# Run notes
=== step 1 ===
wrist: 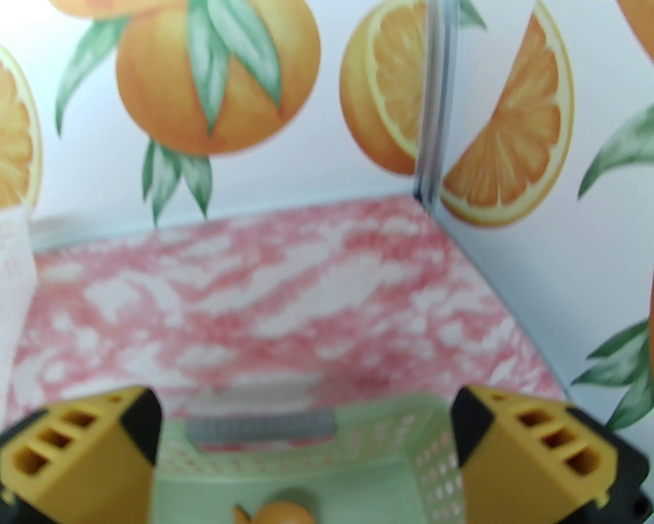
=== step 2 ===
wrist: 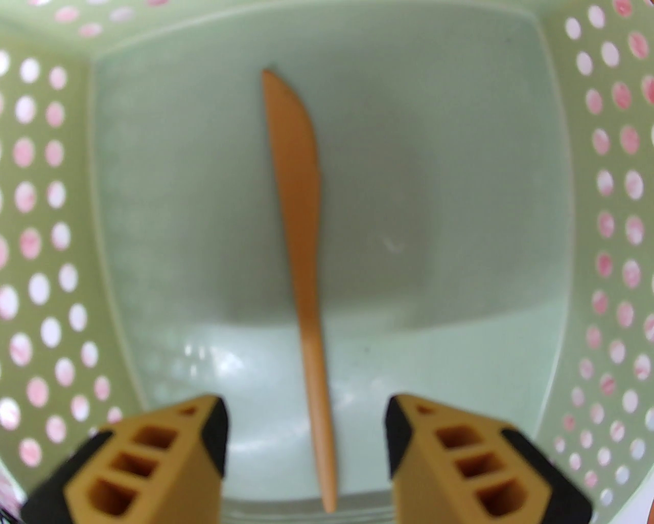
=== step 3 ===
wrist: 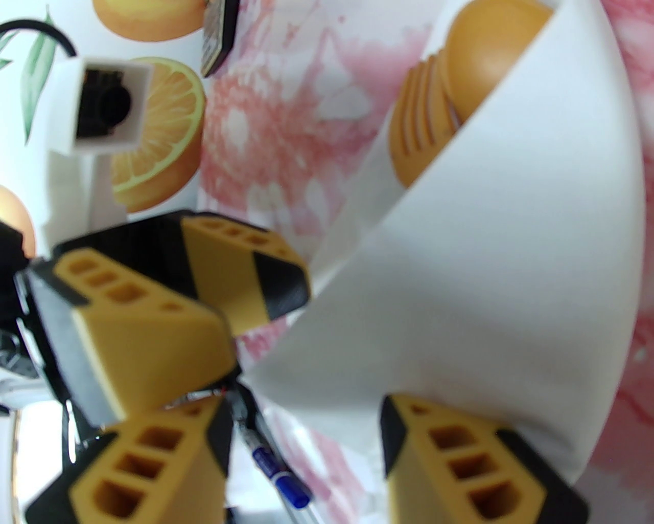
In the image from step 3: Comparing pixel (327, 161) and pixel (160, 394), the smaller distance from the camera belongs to pixel (160, 394).
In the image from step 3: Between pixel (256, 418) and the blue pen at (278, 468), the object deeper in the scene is pixel (256, 418).
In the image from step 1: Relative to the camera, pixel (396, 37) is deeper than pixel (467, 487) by twelve inches.
